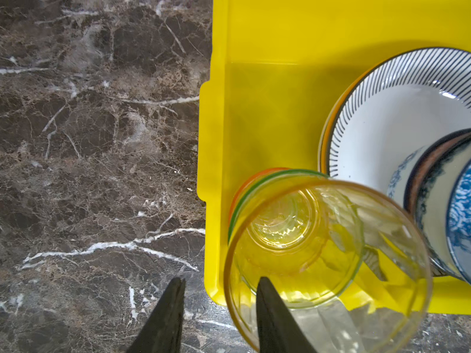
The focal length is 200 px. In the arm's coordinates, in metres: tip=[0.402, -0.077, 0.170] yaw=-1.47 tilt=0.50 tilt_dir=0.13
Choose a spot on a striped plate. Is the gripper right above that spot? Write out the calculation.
Striped plate: pixel (435, 91)
Spot straight below the gripper: (219, 249)
Gap right in the picture: about 0.226 m
Gap up in the picture: about 0.137 m
Picture right, in the arm's axes = (cos(yaw), sin(yaw)) = (cos(-1.47), sin(-1.47)) = (0.101, -0.995)
Picture up, in the arm's axes = (-sin(yaw), cos(yaw)) = (0.995, 0.101)
Move = gap right * picture right + gap up * picture up = 0.226 * (0.101, -0.995) + 0.137 * (0.995, 0.101) = (0.159, -0.211) m
Goal = tip + move = (0.402, -0.077) + (0.159, -0.211) = (0.561, -0.288) m
Length of the move = sqrt(0.159^2 + (-0.211)^2) = 0.264 m
Lined up (within 0.02 m)? 0.264 >= 0.02, so no
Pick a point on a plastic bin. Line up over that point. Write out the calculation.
Plastic bin: pixel (291, 52)
Spot straight below the gripper: (219, 249)
Gap right in the picture: about 0.081 m
Gap up in the picture: about 0.186 m
Picture right, in the arm's axes = (cos(yaw), sin(yaw)) = (cos(-1.47), sin(-1.47)) = (0.101, -0.995)
Picture up, in the arm's axes = (-sin(yaw), cos(yaw)) = (0.995, 0.101)
Move = gap right * picture right + gap up * picture up = 0.081 * (0.101, -0.995) + 0.186 * (0.995, 0.101) = (0.193, -0.062) m
Goal = tip + move = (0.402, -0.077) + (0.193, -0.062) = (0.595, -0.139) m
Length of the move = sqrt(0.193^2 + (-0.062)^2) = 0.203 m
Lined up to begin with (within 0.02 m)? 0.203 >= 0.02, so no
